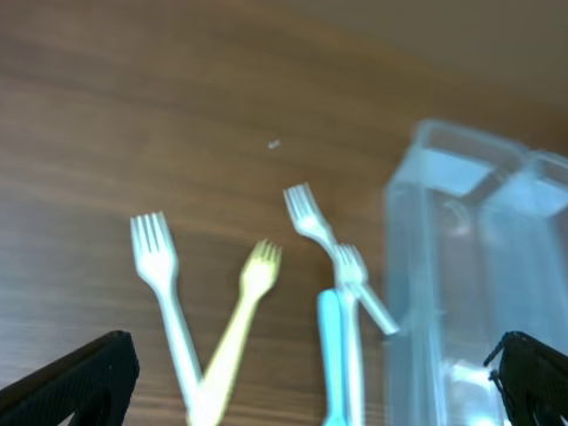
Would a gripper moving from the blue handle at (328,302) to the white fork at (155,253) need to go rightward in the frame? no
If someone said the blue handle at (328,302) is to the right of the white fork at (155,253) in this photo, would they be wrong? no
